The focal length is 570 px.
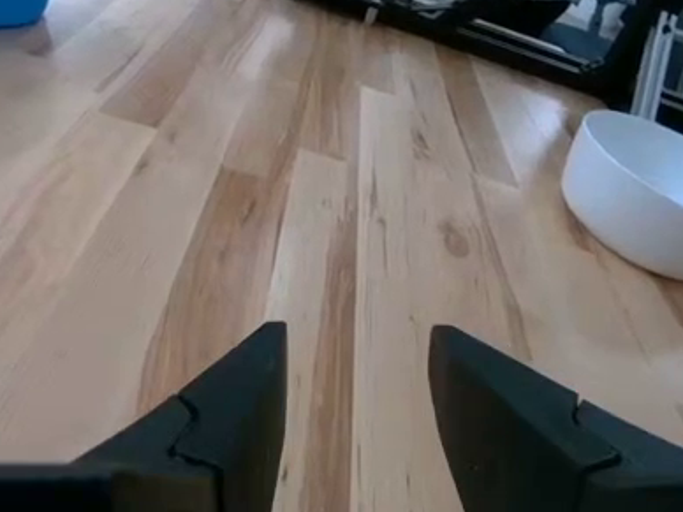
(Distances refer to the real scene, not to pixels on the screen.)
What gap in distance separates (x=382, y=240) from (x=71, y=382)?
192mm

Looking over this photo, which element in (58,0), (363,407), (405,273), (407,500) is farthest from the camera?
(58,0)

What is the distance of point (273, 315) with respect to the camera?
0.877ft

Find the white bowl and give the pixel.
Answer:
(675, 199)

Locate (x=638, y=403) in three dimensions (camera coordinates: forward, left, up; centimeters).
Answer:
(30.3, -15.4, -7.7)

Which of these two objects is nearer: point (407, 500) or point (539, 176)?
point (407, 500)

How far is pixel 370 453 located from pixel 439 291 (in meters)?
0.118

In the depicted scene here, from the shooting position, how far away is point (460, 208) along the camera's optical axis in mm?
401

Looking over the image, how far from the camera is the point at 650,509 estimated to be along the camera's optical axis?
49 mm

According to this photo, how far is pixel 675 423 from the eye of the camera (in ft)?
0.989

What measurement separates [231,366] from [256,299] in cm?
18.9

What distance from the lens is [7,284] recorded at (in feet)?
0.757

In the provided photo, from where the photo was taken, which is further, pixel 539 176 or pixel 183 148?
pixel 539 176

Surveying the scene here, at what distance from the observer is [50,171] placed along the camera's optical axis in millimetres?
292

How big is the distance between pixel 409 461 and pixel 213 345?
0.309 ft

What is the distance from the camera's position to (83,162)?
0.305 metres

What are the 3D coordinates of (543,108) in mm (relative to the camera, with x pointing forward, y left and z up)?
(628, -217, 160)

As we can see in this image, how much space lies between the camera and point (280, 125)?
1.338 ft
